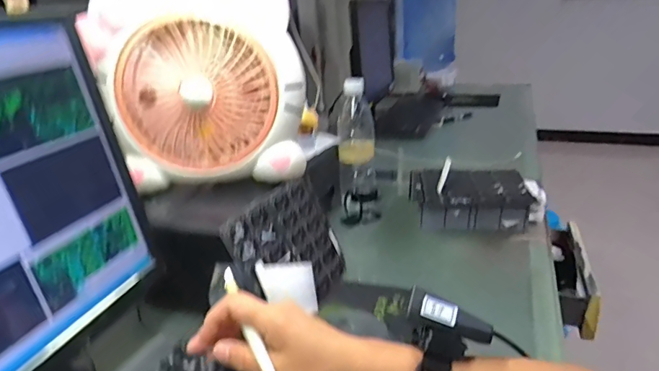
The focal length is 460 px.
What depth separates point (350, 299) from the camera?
61.3 cm

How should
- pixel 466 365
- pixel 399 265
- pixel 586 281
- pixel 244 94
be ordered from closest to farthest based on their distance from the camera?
1. pixel 466 365
2. pixel 244 94
3. pixel 586 281
4. pixel 399 265

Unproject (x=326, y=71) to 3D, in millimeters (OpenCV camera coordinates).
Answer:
(-14, -475, 1931)

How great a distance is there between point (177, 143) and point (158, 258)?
0.146 metres

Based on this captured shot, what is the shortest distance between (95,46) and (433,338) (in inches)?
19.43

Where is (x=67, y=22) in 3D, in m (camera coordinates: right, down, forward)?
(-0.247, -0.154, 0.435)

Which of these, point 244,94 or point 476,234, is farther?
point 476,234

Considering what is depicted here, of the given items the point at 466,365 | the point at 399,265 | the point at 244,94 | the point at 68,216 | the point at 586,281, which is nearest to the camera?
the point at 466,365

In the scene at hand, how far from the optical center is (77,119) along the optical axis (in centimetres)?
44.3

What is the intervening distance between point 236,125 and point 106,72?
16.4 cm

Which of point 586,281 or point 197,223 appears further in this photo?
point 586,281

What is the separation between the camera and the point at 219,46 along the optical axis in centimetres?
54.1

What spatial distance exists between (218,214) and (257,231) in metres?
0.060

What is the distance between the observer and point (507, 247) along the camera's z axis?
2.273ft

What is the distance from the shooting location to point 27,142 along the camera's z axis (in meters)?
0.393

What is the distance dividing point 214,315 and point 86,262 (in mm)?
155

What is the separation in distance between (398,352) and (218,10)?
43.8cm

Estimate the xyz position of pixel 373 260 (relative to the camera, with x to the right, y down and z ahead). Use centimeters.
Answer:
(7.9, 13.5, 82.5)

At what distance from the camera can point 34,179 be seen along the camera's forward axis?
0.399 meters

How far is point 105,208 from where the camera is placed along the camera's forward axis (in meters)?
0.468

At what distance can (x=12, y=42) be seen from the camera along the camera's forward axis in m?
0.387

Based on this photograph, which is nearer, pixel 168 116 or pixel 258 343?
pixel 258 343

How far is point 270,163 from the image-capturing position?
612 millimetres
